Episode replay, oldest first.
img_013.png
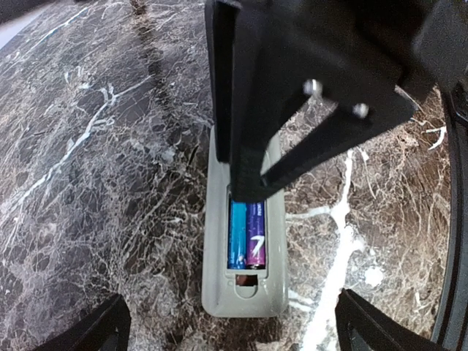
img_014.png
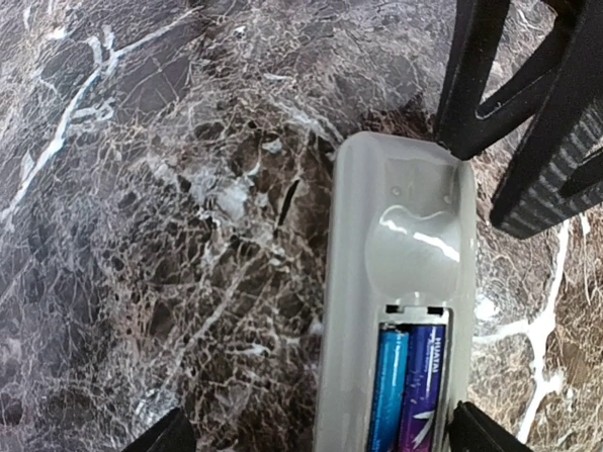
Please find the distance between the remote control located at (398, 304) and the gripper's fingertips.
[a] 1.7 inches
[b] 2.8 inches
a
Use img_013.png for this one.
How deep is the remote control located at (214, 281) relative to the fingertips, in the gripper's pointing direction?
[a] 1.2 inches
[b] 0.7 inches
a
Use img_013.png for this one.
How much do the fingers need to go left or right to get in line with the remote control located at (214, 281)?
0.4 inches left
